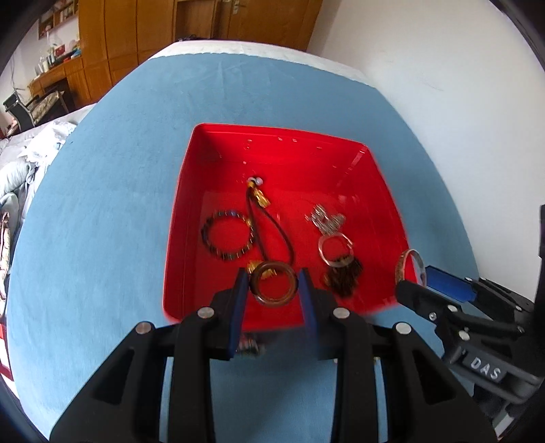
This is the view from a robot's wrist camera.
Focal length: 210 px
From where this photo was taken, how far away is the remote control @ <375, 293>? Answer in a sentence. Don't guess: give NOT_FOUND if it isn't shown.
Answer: NOT_FOUND
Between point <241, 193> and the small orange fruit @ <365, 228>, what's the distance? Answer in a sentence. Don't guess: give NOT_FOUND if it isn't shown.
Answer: NOT_FOUND
Distance, point <208, 137> to point <239, 179>? Tell me briefly.
Answer: Approximately 7.3 centimetres.
